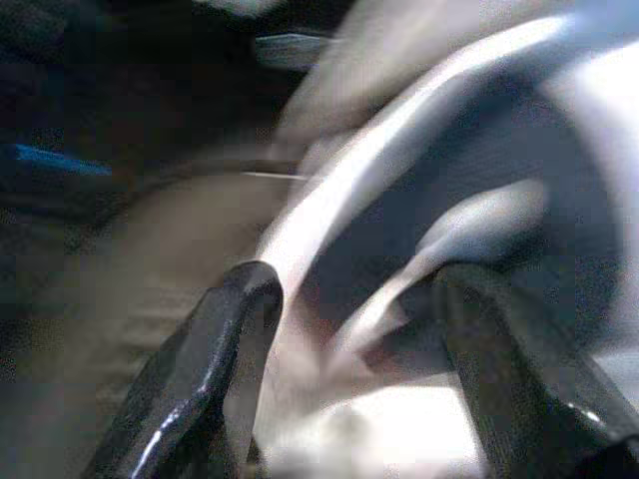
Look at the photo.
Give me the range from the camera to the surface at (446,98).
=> Roughly 9.7 cm
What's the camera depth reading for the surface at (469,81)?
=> Roughly 9.1 cm
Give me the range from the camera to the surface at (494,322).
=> Roughly 7.5 cm
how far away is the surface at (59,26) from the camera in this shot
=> Roughly 25.7 cm
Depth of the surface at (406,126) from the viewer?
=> Roughly 10.4 cm
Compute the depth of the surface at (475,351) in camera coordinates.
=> Roughly 8.2 cm
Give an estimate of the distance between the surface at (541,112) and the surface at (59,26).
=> Roughly 29.6 cm
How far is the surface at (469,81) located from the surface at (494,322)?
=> Roughly 5.4 cm
